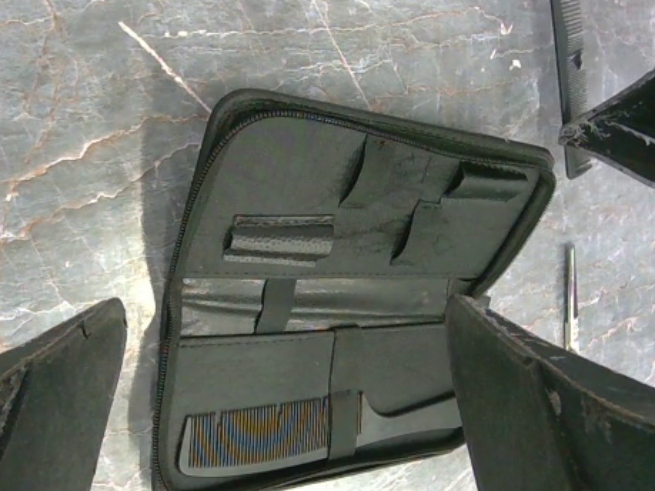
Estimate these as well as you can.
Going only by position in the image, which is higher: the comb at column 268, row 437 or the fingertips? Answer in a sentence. The fingertips are higher in the image.
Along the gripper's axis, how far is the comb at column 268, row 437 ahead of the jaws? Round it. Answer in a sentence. The fingertips would draw level with the comb at column 268, row 437 after a forward move of 0.03 m.
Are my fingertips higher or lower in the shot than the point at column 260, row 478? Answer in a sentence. In the shot, the fingertips appear higher than the point at column 260, row 478.
